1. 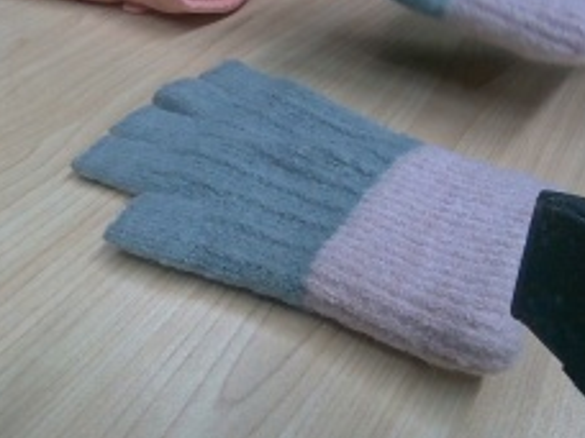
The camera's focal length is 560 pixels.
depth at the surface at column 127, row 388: 14 cm.
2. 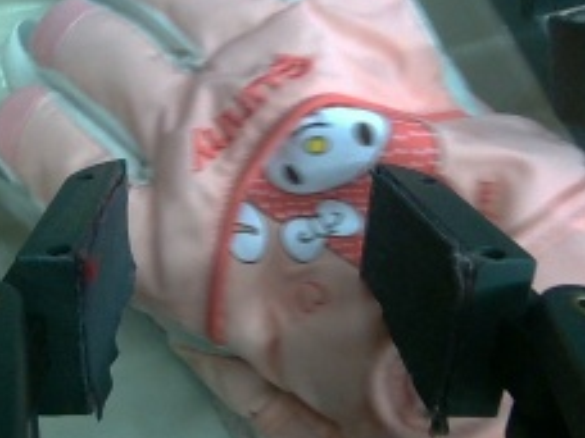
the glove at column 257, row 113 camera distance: 10 cm.
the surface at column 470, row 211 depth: 8 cm.
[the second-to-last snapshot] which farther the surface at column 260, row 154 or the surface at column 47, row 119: The surface at column 47, row 119.
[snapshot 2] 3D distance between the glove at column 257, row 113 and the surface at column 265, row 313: 4 cm.
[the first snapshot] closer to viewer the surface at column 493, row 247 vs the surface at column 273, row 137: The surface at column 493, row 247.
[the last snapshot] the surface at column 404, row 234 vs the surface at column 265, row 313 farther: The surface at column 265, row 313.
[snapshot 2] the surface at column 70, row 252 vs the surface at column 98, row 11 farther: The surface at column 98, row 11.
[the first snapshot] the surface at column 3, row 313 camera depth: 15 cm.
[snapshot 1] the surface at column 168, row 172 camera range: 19 cm.
